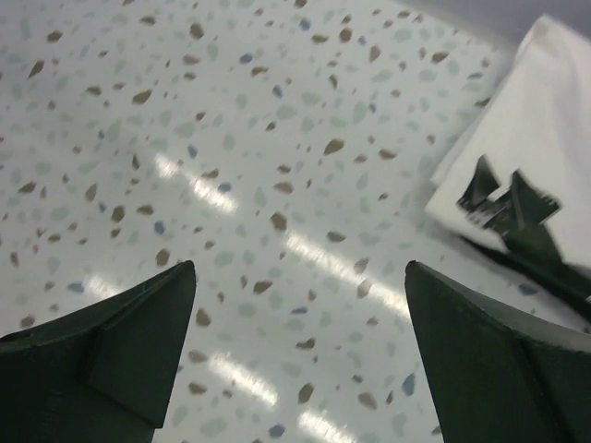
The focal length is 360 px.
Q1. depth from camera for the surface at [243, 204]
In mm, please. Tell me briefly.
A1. Somewhere near 393 millimeters.

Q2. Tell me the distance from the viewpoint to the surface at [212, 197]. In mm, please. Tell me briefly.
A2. Maybe 395 millimeters.

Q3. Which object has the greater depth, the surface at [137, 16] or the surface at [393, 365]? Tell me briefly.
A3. The surface at [137, 16].

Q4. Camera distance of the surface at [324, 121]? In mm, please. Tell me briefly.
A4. Close to 406 millimeters.

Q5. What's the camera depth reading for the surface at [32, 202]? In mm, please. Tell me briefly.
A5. 399 millimeters.

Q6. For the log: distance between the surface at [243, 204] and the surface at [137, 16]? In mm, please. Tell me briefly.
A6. About 272 millimeters, straight-line.

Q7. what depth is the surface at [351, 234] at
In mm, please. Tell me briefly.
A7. About 384 millimeters from the camera.

